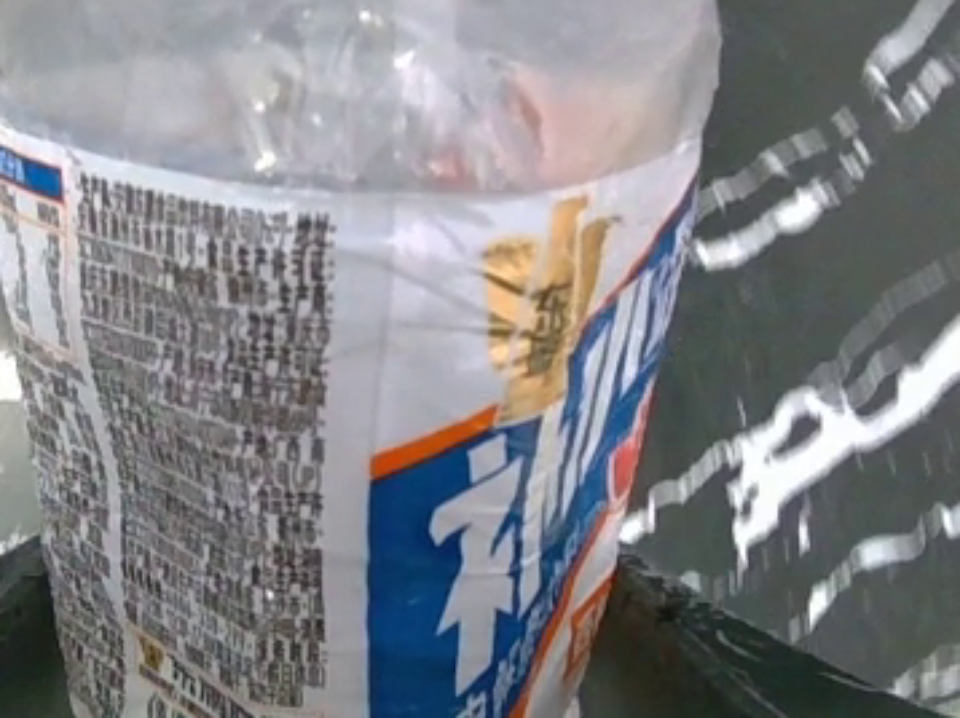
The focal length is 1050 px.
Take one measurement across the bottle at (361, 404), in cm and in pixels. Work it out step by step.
Actual size ≈ 5.8 cm
Edges: (25, 404), (647, 404)
Size in pixels = 647 - 25 = 622 px
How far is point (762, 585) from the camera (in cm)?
22.9
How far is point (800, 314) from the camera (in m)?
0.198
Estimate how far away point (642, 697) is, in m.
0.106
